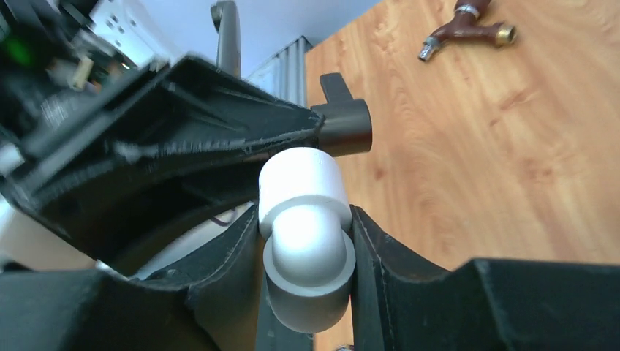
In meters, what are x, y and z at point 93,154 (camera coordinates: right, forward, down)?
(-0.087, 0.127, -0.008)

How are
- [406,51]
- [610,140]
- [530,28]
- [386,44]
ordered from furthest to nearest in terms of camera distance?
[386,44] > [406,51] > [530,28] > [610,140]

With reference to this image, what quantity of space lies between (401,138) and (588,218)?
0.676 ft

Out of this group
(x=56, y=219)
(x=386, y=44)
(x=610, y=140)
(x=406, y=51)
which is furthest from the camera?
(x=386, y=44)

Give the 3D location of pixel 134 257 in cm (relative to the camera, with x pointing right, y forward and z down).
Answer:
(-8.6, 15.7, 4.2)

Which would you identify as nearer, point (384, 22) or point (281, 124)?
point (281, 124)

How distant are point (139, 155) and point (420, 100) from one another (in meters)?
0.376

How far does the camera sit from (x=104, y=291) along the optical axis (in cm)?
3.5

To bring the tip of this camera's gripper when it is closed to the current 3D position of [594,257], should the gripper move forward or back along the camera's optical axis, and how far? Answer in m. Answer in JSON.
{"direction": "forward", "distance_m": 0.097}

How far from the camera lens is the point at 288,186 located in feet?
0.371

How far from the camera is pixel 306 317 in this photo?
0.348 ft

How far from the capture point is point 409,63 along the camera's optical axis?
0.457m

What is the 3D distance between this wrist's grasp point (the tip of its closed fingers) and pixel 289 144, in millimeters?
32

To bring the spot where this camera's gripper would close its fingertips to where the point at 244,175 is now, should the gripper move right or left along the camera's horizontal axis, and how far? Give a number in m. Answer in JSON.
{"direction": "left", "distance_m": 0.028}

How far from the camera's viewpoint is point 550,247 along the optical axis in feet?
0.870

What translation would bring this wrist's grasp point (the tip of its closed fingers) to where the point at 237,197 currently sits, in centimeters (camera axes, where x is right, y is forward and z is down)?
(-3.1, 1.7, -0.6)

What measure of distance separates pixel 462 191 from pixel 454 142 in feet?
0.205

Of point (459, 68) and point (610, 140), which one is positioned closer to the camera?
point (610, 140)

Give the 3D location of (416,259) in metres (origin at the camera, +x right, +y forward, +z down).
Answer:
(0.028, 0.080, 0.022)

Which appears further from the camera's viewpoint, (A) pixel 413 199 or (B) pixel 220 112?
(A) pixel 413 199

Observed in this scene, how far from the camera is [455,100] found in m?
0.384

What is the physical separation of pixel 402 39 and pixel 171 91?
1.422ft

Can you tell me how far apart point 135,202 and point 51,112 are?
0.062 metres

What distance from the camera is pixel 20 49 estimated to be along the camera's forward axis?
0.624ft

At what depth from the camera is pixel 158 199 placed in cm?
16.6

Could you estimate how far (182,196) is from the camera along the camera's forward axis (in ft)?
0.548

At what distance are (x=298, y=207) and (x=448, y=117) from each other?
332 mm
